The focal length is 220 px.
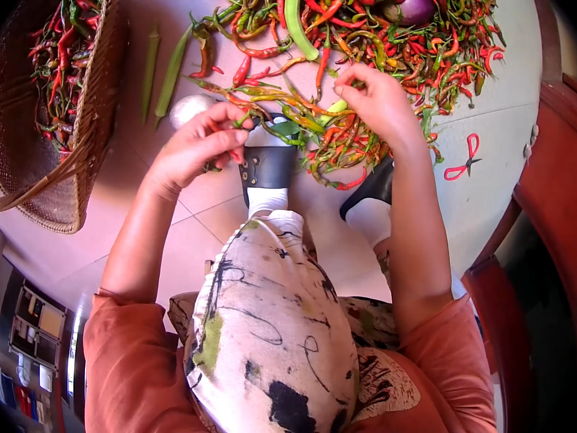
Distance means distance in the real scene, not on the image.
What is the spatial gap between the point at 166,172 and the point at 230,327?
180 millimetres

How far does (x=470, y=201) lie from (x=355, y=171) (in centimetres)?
53.2

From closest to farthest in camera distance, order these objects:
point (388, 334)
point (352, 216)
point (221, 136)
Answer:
point (221, 136), point (388, 334), point (352, 216)

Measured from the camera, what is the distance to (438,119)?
378 mm

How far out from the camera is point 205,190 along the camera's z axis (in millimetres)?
462

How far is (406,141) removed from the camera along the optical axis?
0.669 feet

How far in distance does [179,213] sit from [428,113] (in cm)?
61.4

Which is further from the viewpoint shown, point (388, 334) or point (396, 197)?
point (388, 334)

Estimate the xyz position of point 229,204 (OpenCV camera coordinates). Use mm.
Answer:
(-139, -29, 513)

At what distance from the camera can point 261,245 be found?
20.1cm

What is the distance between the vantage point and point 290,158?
1.255 feet

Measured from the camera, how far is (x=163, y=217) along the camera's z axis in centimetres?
24.5

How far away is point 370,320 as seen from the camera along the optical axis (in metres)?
0.351

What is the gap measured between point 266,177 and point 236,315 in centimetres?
28.3

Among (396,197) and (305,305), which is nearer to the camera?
(305,305)

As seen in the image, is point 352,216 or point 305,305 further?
point 352,216

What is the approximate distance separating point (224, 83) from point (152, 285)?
1.077 feet

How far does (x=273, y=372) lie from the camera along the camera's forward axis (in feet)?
0.310

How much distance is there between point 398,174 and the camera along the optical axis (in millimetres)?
229

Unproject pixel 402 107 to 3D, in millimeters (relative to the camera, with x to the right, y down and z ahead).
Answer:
(126, -119, 199)

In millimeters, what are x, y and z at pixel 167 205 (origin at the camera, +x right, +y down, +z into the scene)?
(-148, -13, 244)

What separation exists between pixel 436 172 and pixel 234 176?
0.518m

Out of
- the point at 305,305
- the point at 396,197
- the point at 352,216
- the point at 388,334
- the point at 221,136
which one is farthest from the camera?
the point at 352,216
